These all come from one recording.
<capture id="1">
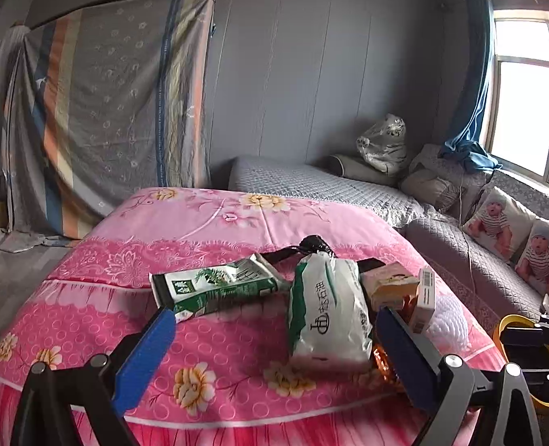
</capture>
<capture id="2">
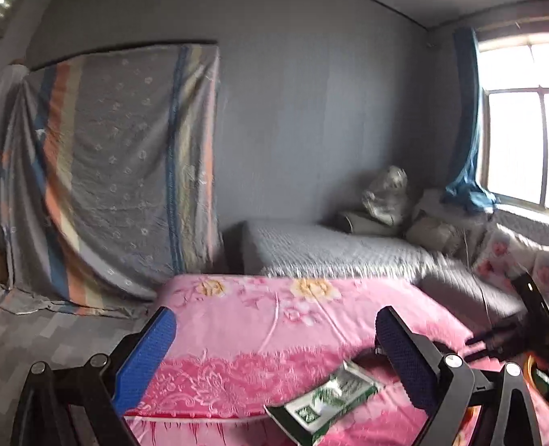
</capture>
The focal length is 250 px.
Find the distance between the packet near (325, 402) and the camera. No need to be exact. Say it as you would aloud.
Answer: twenty-six centimetres
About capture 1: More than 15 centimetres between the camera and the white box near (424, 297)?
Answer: yes
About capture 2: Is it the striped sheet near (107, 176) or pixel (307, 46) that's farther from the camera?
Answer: pixel (307, 46)
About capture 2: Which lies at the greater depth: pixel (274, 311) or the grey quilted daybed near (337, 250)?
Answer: the grey quilted daybed near (337, 250)
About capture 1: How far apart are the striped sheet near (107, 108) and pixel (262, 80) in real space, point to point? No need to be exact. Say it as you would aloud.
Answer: one hundred fifteen centimetres
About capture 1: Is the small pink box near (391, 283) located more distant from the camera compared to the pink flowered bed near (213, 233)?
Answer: no
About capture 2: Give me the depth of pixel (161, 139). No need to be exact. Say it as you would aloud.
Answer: one hundred twenty-two centimetres
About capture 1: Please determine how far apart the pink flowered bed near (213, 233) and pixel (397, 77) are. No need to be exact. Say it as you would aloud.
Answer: two hundred thirty-five centimetres
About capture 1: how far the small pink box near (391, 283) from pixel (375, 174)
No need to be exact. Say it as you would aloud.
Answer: one hundred eighty-two centimetres
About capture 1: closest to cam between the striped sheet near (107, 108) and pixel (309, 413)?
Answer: pixel (309, 413)
